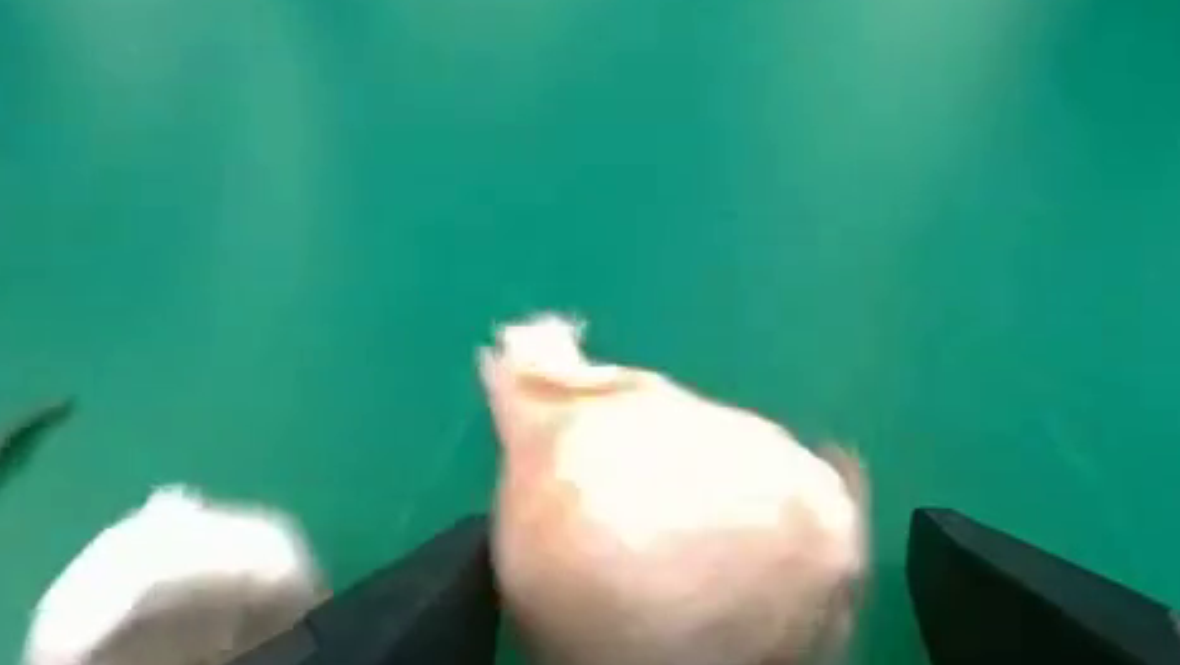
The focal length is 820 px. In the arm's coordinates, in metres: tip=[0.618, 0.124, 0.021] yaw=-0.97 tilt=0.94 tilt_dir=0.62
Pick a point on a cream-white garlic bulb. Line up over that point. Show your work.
Cream-white garlic bulb: at (668, 557)
Spot straight below the gripper: (695, 559)
Offset right in the picture ≈ -0.005 m
Offset up in the picture ≈ -0.009 m
Picture right, in the arm's axes = (cos(yaw), sin(yaw)) = (cos(-0.97), sin(-0.97)) = (0.565, -0.825)
Picture up, in the arm's axes = (-sin(yaw), cos(yaw)) = (0.825, 0.565)
Move = offset right × picture right + offset up × picture up = -0.005 × (0.565, -0.825) + (-0.009) × (0.825, 0.565) = (-0.010, -0.001) m
Target = tip + move = (0.618, 0.124) + (-0.010, -0.001) = (0.608, 0.123) m
Length of the move = √((-0.010)² + (-0.001)²) = 0.010 m
Lined up already (within 0.02 m)? 0.010 < 0.02, so yes
